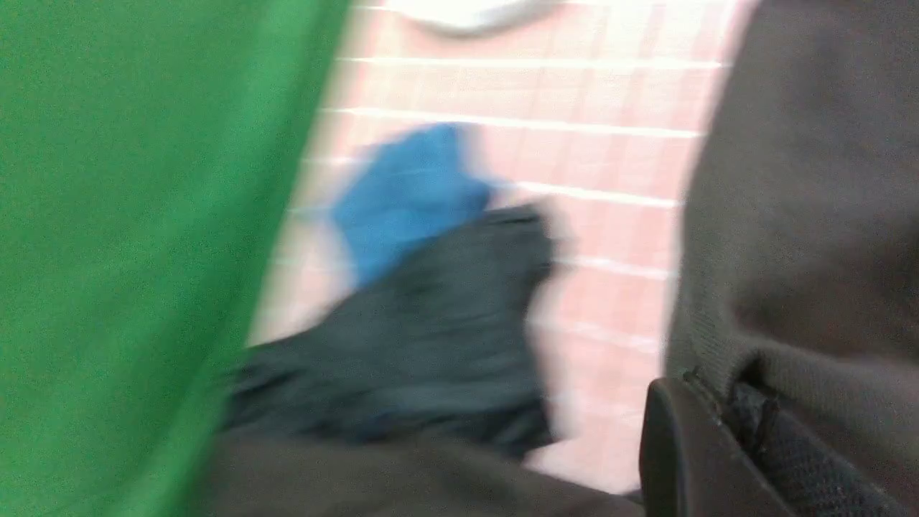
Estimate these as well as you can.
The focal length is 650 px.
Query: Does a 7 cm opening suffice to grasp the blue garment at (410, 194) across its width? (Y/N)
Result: N
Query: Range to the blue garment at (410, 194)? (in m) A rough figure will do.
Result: 0.50 m
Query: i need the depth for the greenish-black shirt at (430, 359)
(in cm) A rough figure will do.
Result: 46 cm
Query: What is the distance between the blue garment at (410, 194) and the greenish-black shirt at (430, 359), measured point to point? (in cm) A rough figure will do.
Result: 13 cm
